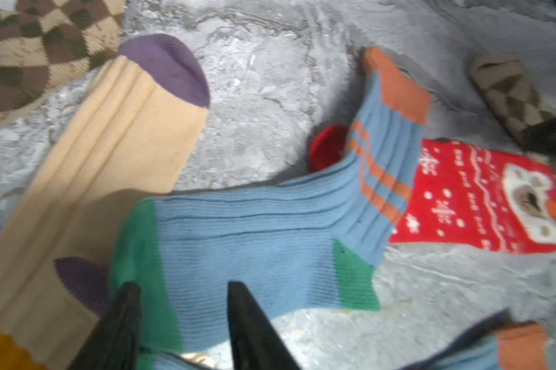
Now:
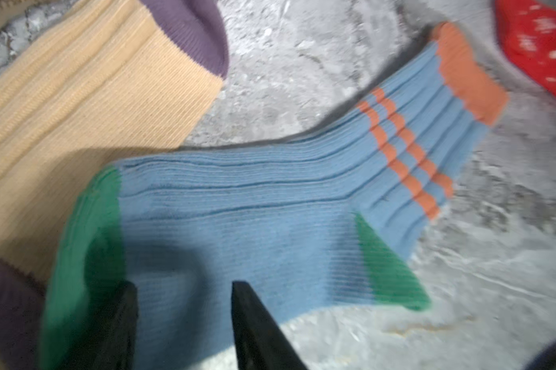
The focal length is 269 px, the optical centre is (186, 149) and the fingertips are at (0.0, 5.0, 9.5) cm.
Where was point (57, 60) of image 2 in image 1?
[93, 121]
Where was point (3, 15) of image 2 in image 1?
[45, 96]
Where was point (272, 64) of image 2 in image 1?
[240, 108]
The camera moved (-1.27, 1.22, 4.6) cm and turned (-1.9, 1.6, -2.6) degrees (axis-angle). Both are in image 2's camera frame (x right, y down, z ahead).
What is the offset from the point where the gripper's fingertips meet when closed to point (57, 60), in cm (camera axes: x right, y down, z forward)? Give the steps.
Match in image 1: (93, 121)
Lens distortion: small
With the camera's turn undone = (93, 121) rotated by (1.9, -1.6, 2.6) degrees = (86, 107)
Disparity in y = 107 − 60 = 47 px
Pixels from centre = 107 − 149 = -42 px
Depth = (focal length × move down − pixels from centre × move ahead) ÷ disparity = (269 × 1.22 − (-42) × 4.6) ÷ 47 = (328.18 − (-193.2)) ÷ 47 = 521.38 ÷ 47 = 11.1 cm
Right of the camera ≈ -5.3 cm
Down from the camera ≈ -3.4 cm
Offset = (right, down, depth) − fingertips = (-5.3, -3.4, 11.1) − (0.0, 5.0, 9.5) = (-5.3, -8.4, 1.6) cm
Between the fingers? no
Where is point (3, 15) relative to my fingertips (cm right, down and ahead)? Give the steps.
Match in image 1: (45, 96)
Lens distortion: small
With the camera's turn undone = (45, 96) rotated by (1.9, -1.6, 2.6) degrees = (37, 79)
Disparity in y = 79 − 15 = 64 px
Pixels from centre = 79 − 149 = -70 px
Depth = (focal length × move down − pixels from centre × move ahead) ÷ disparity = (269 × 1.22 − (-70) × 4.6) ÷ 64 = (328.18 − (-322)) ÷ 64 = 650.18 ÷ 64 = 10.2 cm
Right of the camera ≈ -7.0 cm
Down from the camera ≈ -4.8 cm
Offset = (right, down, depth) − fingertips = (-7.0, -4.8, 10.2) − (0.0, 5.0, 9.5) = (-7.0, -9.8, 0.7) cm
Between the fingers? no
